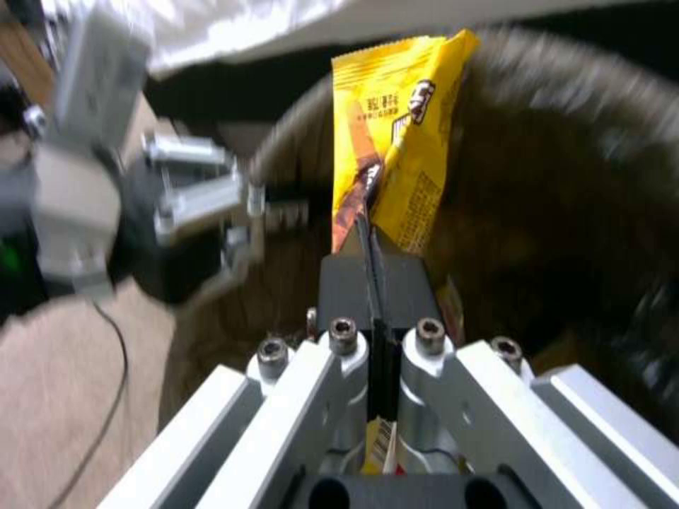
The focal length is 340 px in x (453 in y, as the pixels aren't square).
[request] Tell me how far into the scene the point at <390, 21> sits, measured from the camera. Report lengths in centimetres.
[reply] around 46.3 centimetres
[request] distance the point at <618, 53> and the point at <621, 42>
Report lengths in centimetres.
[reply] around 0.9 centimetres
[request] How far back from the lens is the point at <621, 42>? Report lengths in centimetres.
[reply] around 37.0 centimetres
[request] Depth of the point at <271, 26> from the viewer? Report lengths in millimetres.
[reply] around 521 millimetres
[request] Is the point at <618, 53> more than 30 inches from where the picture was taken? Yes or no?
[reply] no
